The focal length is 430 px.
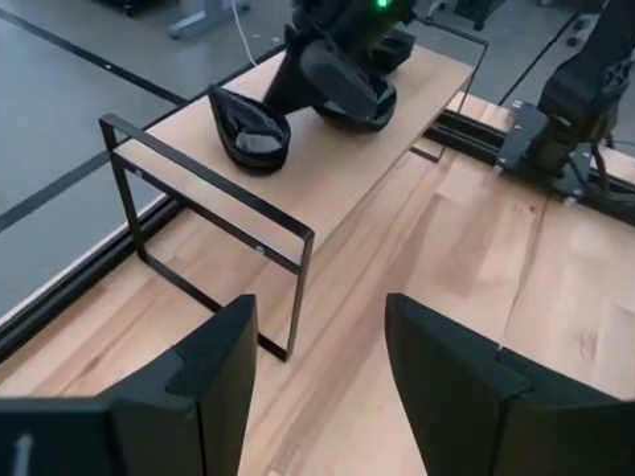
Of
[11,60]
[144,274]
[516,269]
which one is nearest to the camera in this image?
[144,274]

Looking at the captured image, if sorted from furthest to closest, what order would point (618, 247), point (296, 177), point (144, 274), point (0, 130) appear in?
point (0, 130) > point (618, 247) > point (144, 274) > point (296, 177)

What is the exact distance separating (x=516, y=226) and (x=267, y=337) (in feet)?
1.235

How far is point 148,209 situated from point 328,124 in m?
0.228

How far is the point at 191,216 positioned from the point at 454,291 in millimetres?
323

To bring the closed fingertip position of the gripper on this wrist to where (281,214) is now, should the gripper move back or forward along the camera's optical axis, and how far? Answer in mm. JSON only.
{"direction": "forward", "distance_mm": 182}

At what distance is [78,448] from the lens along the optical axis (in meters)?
0.033

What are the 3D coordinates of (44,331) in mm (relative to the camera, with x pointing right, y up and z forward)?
(-262, -90, 389)

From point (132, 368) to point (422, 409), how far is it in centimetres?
36.3

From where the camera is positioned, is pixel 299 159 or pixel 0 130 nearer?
pixel 299 159

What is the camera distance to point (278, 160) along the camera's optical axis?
1.177ft

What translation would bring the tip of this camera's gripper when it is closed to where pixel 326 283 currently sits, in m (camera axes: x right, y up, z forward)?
(0.007, -0.031, 0.372)

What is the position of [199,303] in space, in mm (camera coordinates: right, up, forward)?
(-124, -68, 438)

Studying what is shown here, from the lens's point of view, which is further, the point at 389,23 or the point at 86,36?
the point at 86,36

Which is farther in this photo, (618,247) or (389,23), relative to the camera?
(618,247)

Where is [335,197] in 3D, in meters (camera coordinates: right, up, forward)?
(0.014, 0.033, 0.358)

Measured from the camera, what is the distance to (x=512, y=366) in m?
0.069

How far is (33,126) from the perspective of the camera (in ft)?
5.828

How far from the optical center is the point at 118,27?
244.5 cm

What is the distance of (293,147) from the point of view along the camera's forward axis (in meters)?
0.392

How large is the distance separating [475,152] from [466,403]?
2.190 feet

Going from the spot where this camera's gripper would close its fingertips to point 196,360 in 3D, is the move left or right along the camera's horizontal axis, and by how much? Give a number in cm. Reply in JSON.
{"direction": "left", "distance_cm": 2.2}

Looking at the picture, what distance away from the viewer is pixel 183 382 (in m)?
0.062

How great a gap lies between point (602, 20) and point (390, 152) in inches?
12.65

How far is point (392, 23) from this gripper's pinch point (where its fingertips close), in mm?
281

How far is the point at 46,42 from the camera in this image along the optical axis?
2220 mm

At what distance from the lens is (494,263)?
21.35 inches
